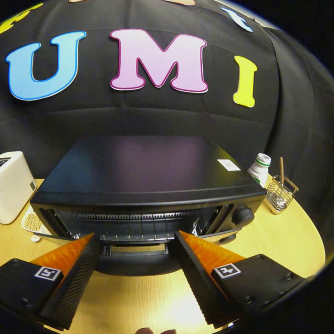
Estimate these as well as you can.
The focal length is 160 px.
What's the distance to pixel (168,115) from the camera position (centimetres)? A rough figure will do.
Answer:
Approximately 56 cm
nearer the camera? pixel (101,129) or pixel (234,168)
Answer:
Pixel (234,168)
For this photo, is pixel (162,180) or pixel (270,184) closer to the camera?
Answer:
Pixel (162,180)
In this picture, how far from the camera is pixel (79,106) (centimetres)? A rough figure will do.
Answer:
Approximately 44 cm
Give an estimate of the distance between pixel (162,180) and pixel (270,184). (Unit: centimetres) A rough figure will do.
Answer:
Approximately 54 cm
